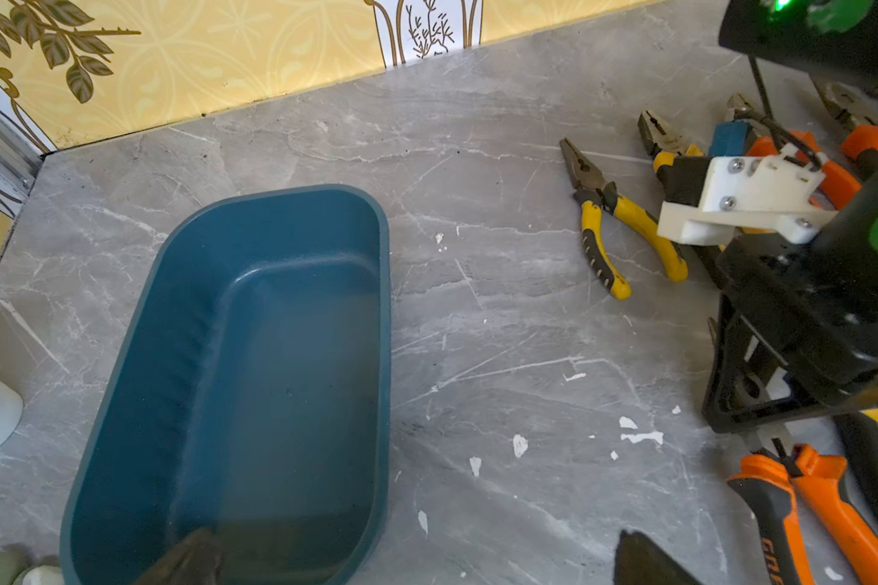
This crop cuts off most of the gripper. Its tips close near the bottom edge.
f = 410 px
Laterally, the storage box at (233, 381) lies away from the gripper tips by 5.1 inches to the left.
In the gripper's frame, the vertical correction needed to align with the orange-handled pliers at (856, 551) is 3.6 inches down.
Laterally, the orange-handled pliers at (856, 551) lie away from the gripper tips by 8.5 inches to the right.
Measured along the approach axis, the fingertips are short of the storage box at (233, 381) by 7.3 inches.
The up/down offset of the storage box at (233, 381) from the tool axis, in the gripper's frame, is 3.2 inches down.
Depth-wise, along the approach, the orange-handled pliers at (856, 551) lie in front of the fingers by 2.6 inches.
